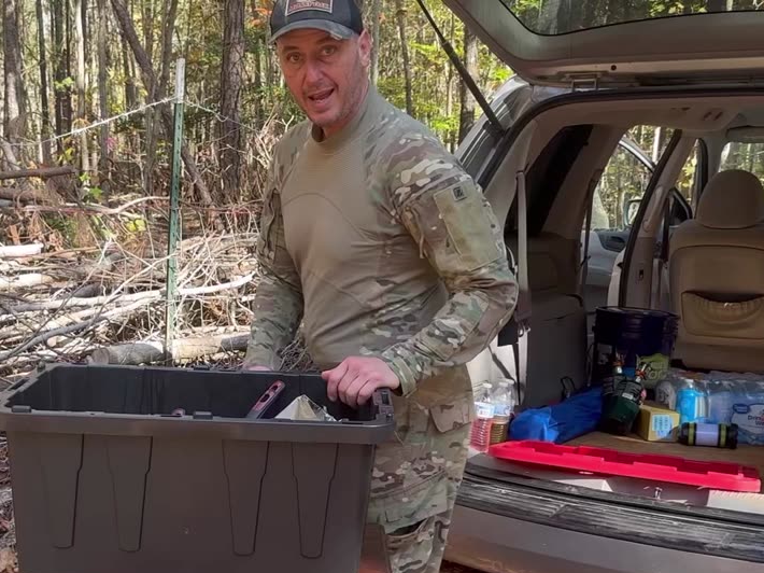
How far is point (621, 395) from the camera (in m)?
4.855
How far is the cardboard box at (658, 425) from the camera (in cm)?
473.8
